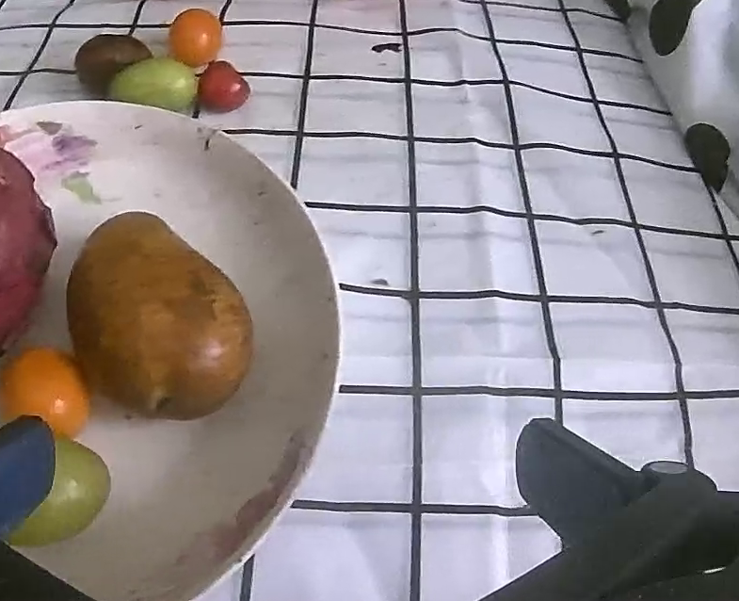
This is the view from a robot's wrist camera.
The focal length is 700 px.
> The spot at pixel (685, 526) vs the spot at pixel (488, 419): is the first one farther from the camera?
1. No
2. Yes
1
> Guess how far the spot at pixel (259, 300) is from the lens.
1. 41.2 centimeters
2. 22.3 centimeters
2
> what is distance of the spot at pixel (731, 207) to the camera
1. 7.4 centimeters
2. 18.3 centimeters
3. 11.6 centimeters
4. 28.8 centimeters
4
